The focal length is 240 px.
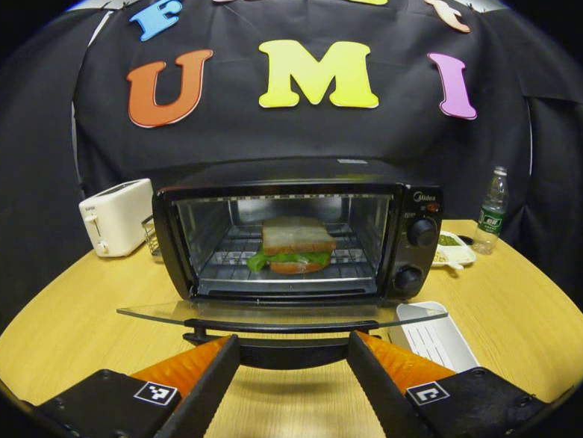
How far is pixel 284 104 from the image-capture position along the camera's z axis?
58.3cm

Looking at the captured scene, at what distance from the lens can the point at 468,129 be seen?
556mm

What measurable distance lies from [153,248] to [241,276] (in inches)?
9.86

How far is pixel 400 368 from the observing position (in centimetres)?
8.4

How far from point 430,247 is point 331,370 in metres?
0.193

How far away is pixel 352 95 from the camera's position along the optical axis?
22.68 inches

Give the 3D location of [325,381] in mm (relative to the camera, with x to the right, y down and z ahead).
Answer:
(33, 187, 188)

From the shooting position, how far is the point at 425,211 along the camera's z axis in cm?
22.7

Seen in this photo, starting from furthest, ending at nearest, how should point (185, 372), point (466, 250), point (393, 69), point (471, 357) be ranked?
1. point (393, 69)
2. point (466, 250)
3. point (471, 357)
4. point (185, 372)

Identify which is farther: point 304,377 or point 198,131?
point 198,131

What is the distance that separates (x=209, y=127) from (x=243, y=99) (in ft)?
0.428

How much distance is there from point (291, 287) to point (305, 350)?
0.546 feet

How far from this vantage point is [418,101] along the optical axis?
0.552 m

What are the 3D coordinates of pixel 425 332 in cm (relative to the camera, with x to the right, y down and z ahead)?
(16.3, 15.4, 22.6)

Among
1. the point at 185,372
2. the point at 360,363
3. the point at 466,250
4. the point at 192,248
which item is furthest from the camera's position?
the point at 466,250

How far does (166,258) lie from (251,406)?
0.216 meters

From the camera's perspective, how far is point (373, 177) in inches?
9.98

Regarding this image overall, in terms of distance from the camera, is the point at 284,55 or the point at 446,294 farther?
the point at 284,55

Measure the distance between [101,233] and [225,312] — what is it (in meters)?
0.355

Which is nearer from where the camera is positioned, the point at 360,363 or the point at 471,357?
the point at 360,363

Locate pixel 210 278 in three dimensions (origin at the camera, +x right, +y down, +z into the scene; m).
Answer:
(-0.112, 0.090, 0.302)

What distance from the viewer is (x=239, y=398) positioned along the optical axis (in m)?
0.166

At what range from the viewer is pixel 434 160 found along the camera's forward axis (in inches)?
23.71
